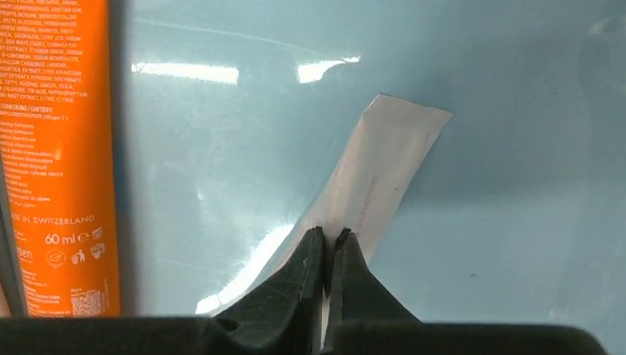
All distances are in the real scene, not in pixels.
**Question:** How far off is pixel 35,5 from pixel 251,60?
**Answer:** Roughly 6.5 centimetres

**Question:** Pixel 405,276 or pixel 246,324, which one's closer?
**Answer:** Pixel 246,324

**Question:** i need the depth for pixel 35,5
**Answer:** Roughly 14.4 centimetres

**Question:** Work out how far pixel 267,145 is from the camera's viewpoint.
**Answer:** Roughly 16.6 centimetres

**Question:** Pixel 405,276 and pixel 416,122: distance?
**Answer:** Roughly 6.2 centimetres

